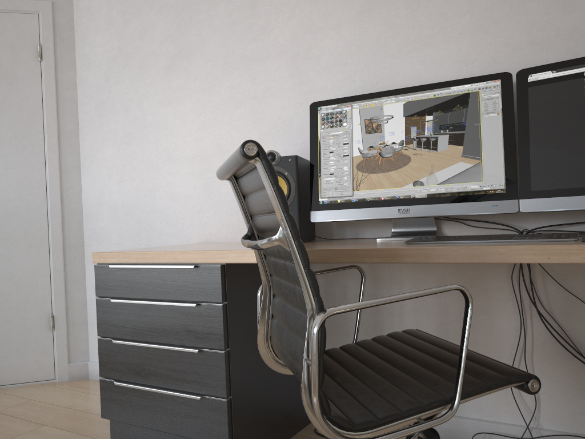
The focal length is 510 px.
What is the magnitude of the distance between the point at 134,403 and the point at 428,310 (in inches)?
44.6

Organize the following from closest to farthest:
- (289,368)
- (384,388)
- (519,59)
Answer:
(384,388)
(289,368)
(519,59)

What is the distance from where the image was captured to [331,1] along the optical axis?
6.79 ft

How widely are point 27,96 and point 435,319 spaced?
245 centimetres

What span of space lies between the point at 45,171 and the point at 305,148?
160 centimetres

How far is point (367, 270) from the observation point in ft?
6.60

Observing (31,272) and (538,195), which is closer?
(538,195)

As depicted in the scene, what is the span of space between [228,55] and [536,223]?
1496mm

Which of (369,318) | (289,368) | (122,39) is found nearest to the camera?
(289,368)

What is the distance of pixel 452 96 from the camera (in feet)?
5.63

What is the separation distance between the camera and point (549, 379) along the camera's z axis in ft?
5.54

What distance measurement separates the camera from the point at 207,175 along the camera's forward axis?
2.42 metres

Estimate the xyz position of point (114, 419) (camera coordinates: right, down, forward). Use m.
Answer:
(-0.67, 0.75, 1.90)

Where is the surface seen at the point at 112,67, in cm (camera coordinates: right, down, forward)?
(-97, -82, 273)

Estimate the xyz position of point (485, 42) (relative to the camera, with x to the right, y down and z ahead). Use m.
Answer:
(0.67, -0.62, 1.77)

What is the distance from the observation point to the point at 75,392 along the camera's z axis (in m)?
2.62

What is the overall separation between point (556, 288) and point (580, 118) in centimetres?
55

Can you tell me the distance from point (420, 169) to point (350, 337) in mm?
750

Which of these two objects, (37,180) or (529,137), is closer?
(529,137)

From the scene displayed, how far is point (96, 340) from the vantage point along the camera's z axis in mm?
2841

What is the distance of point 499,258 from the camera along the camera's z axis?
1.20 metres

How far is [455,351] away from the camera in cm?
130

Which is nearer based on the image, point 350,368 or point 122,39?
point 350,368
